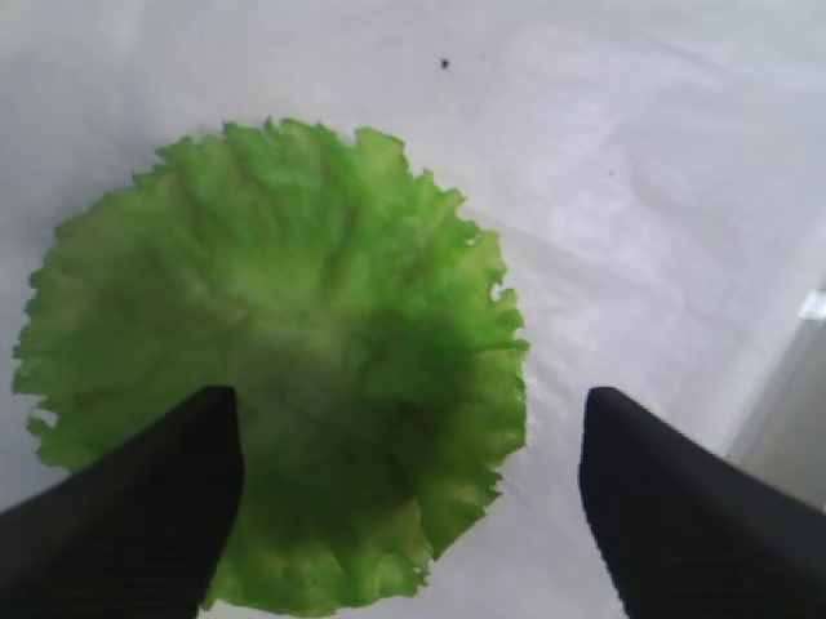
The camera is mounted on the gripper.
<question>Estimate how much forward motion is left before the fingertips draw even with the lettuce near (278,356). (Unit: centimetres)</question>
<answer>2.7cm.</answer>
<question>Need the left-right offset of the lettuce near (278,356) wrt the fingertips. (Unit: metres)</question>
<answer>Left: 0.032m.</answer>
